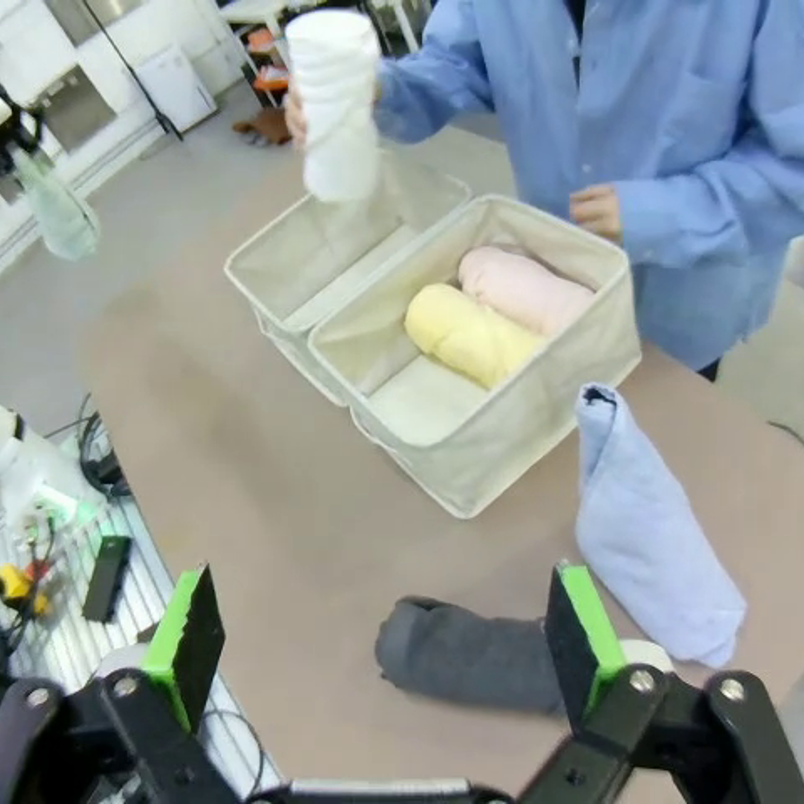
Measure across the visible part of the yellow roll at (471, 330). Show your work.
True span ~ 8.0 cm
Edge pixels: (451, 368), (485, 307)
Span in pixels = sqrt((485 - 451)**2 + (368 - 307)**2) = 70 px
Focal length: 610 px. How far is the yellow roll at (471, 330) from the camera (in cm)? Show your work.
Distance = focal length * true span / span in pixels = 610 * 8.0 / 70 = 69.7 cm
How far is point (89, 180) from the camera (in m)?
3.81
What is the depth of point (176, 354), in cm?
93.4
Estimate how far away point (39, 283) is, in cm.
337.9
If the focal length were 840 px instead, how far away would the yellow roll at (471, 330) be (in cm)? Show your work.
Distance = focal length * true span / span in pixels = 840 * 8.0 / 70 = 96.0 cm
